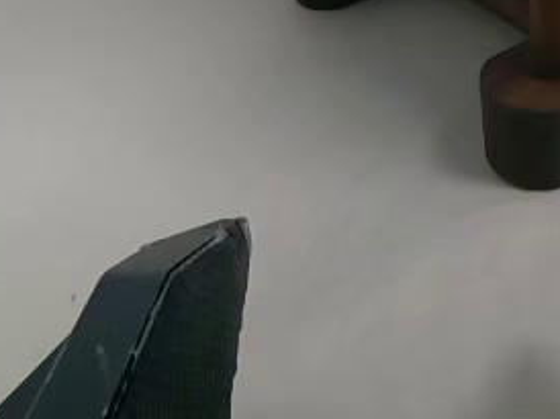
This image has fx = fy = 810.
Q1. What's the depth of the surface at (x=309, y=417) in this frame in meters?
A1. 0.122 m

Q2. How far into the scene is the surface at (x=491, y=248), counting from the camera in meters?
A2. 0.141 m

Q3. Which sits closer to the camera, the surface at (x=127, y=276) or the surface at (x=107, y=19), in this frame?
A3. the surface at (x=127, y=276)

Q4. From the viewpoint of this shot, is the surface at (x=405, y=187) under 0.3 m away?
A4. yes

